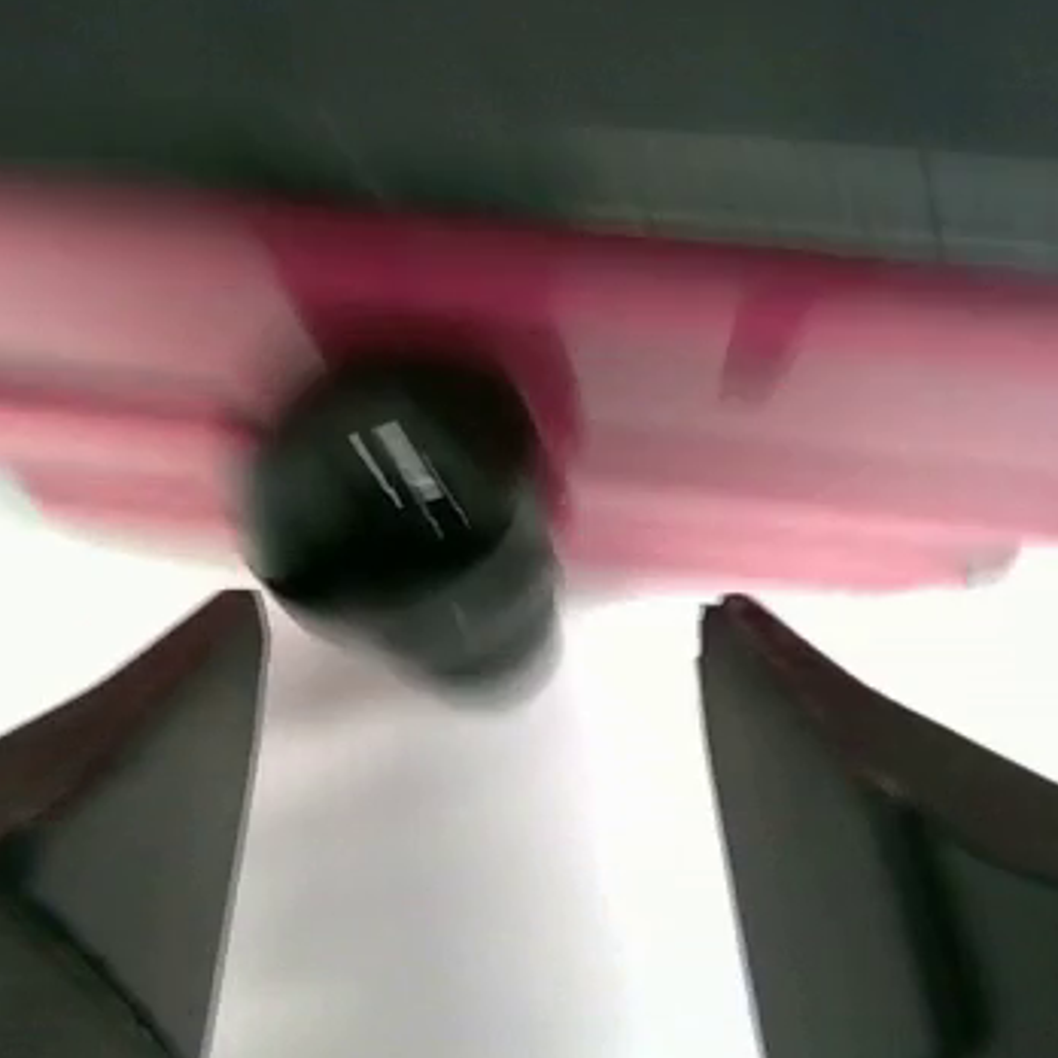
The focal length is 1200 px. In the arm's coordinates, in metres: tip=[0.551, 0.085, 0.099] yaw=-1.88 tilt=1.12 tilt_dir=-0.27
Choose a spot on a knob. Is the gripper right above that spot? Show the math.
Knob: pixel (405, 524)
Where the gripper would land: (480, 620)
Error right in the image ≈ -0.002 m
Error up in the image ≈ 0.004 m
Image right, in the arm's axes = (cos(yaw), sin(yaw)) = (cos(-1.88), sin(-1.88)) = (-0.304, -0.953)
Image up, in the arm's axes = (-sin(yaw), cos(yaw)) = (0.953, -0.304)
Move = error right × image right + error up × image up = -0.002 × (-0.304, -0.953) + 0.004 × (0.953, -0.304) = (0.004, 0.001) m
Target = tip + move = (0.551, 0.085) + (0.004, 0.001) = (0.555, 0.086) m
Length of the move = √(0.004² + 0.001²) = 0.004 m
Lined up (within 0.02 m)? 0.004 < 0.02, so yes
